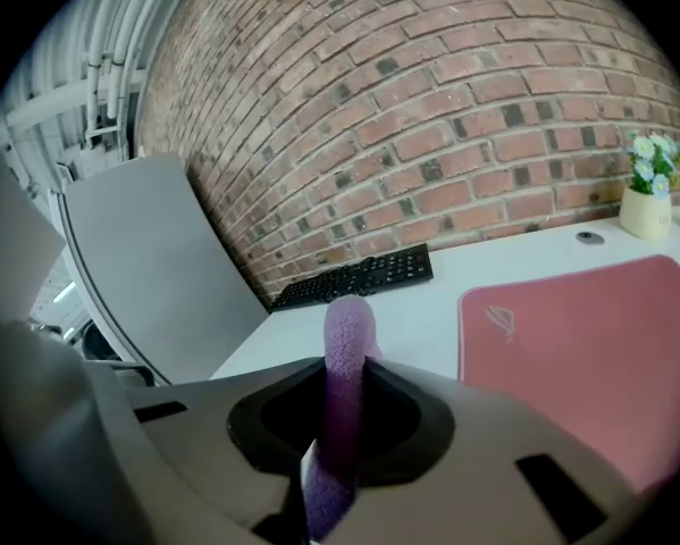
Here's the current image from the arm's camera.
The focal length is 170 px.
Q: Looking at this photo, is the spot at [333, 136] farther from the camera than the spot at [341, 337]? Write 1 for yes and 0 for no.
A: 1
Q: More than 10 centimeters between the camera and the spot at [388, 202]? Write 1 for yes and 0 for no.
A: 1
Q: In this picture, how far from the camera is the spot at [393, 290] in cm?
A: Estimated at 30.7 centimeters.
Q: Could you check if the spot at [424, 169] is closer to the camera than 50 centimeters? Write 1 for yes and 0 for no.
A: 1
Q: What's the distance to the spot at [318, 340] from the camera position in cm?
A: Depth: 28.2 centimeters.
